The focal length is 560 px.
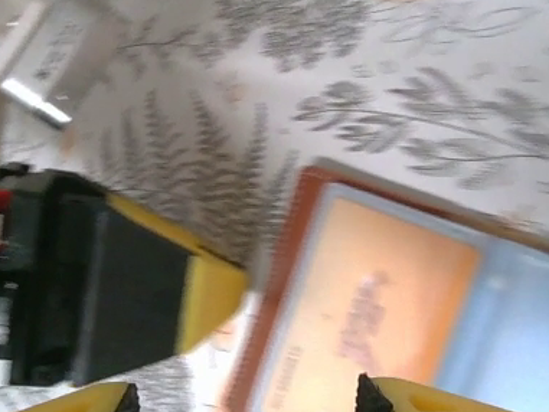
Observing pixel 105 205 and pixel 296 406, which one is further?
pixel 296 406

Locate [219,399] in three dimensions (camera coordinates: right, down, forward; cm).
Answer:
(-2.3, 8.2, 23.9)

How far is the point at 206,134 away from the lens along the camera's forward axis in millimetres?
258

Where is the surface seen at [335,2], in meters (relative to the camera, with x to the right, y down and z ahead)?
(0.024, -0.082, 0.224)

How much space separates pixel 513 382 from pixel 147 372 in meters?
0.166

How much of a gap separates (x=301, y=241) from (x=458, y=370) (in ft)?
0.229

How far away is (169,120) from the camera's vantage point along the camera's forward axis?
10.78 inches

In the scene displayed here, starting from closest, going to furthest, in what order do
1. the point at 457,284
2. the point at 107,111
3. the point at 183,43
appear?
the point at 457,284 < the point at 183,43 < the point at 107,111

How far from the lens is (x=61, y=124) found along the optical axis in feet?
0.582

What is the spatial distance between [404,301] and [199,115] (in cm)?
13.1

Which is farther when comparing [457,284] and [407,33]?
[407,33]

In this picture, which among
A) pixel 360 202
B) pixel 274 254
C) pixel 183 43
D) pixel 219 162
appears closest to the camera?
pixel 360 202

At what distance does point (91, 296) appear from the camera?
177mm

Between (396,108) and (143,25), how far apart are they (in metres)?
0.156

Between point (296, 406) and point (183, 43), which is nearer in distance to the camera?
point (296, 406)

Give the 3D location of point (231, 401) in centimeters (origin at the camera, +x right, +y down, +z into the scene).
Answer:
(-1.8, 8.1, 23.4)

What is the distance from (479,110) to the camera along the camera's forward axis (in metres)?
0.188

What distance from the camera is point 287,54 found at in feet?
0.772

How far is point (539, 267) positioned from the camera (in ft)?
0.533

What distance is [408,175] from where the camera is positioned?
7.86 inches

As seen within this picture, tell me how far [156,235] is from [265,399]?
0.079 m

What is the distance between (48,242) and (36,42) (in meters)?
0.063

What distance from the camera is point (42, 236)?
172 millimetres
